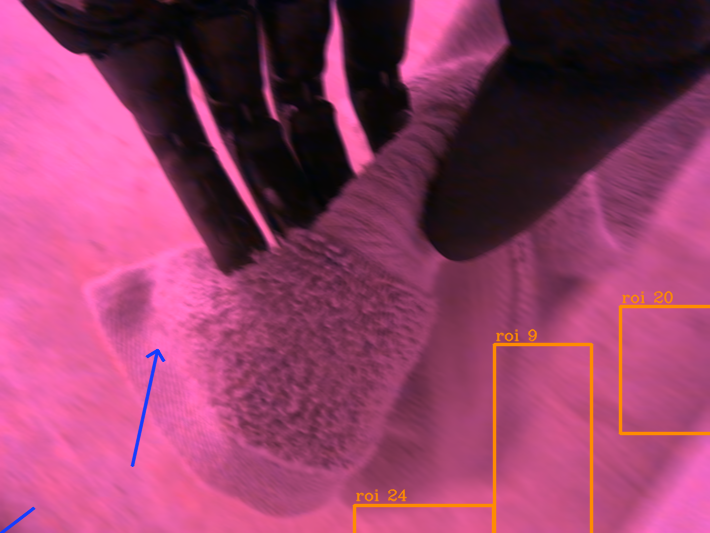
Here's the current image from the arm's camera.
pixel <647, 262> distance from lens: 59cm.
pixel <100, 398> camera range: 56cm.
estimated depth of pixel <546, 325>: 57cm.
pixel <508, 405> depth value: 54cm.
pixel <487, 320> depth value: 57cm.
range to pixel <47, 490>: 53cm.
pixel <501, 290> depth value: 58cm.
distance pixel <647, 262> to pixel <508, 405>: 28cm.
